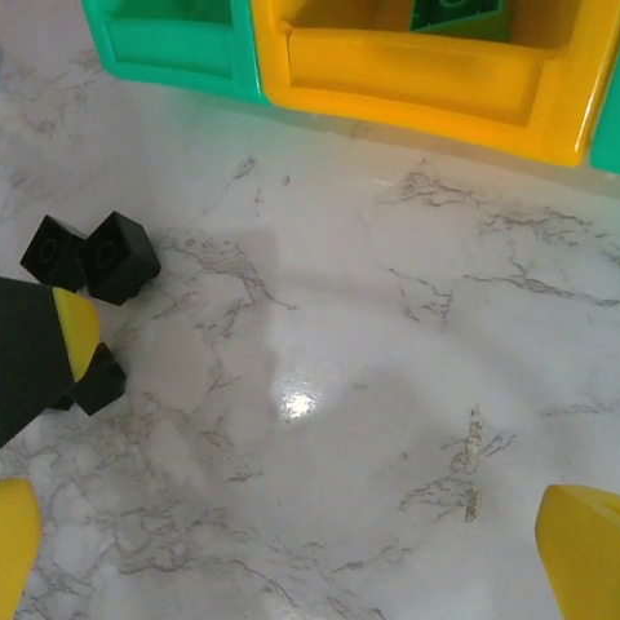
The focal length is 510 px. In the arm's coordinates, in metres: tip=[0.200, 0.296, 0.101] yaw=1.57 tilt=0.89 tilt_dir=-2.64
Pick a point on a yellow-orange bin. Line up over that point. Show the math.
Yellow-orange bin: pixel (522, 97)
Spot straight below the gripper: (430, 498)
Gap right in the image ≈ 0.048 m
Gap up in the image ≈ 0.105 m
Image right, in the arm's axes = (cos(yaw), sin(yaw)) = (cos(1.57), sin(1.57)) = (0.001, 1.000)
Image up, in the arm's axes = (-sin(yaw), cos(yaw)) = (-1.000, 0.001)
Move = gap right × image right + gap up × image up = 0.048 × (0.001, 1.000) + 0.105 × (-1.000, 0.001) = (-0.105, 0.048) m
Target = tip + move = (0.200, 0.296) + (-0.105, 0.048) = (0.095, 0.344) m
Length of the move = √((-0.105)² + 0.048²) = 0.115 m
Already lined up (within 0.02 m)? 0.115 ≥ 0.02, so no
